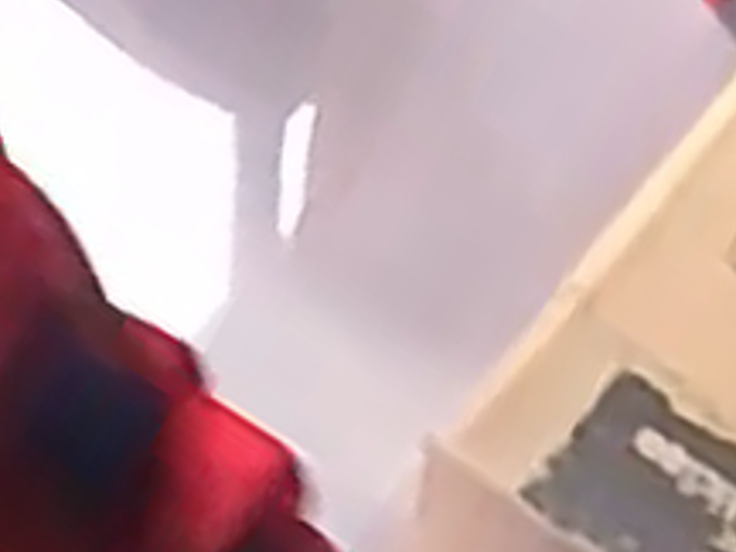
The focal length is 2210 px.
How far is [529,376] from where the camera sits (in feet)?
2.939

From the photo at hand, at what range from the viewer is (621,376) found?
2.838 ft

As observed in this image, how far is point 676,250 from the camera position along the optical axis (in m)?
0.902

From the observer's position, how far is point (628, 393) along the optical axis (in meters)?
0.856

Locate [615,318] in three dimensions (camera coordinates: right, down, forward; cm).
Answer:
(9.9, 1.7, 88.7)

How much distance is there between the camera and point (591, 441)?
0.845 metres

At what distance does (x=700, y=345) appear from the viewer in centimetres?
87.9

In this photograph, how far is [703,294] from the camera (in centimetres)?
89.1

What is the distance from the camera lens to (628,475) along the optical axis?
84.0 cm

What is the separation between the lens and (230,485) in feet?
1.121
